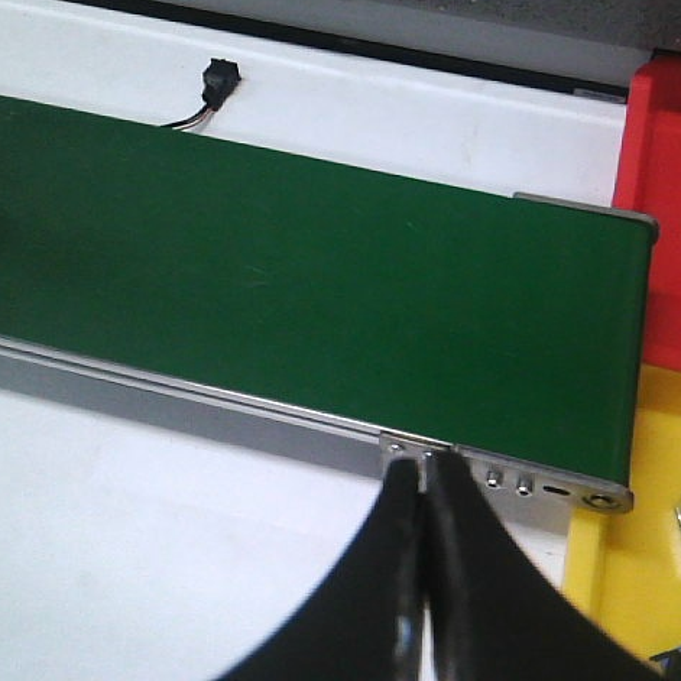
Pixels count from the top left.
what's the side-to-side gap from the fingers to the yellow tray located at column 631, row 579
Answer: right by 97 millimeters
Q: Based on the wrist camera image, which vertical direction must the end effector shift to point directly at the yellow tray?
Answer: down
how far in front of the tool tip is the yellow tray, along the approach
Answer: 183 millimeters
